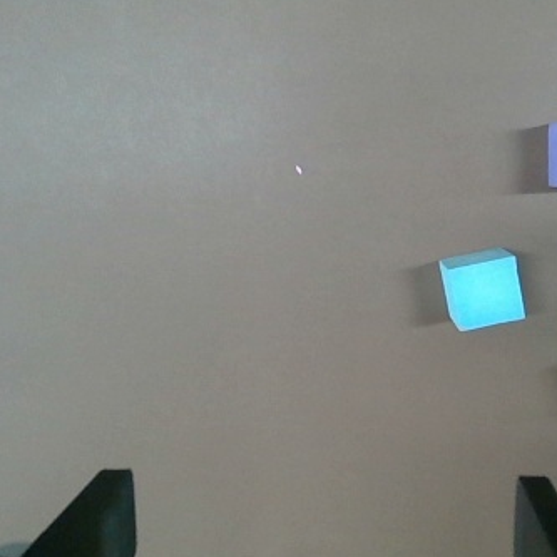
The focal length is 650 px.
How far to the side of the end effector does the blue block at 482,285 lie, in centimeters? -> 11.3 to the right
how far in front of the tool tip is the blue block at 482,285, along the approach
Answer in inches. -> 16.5
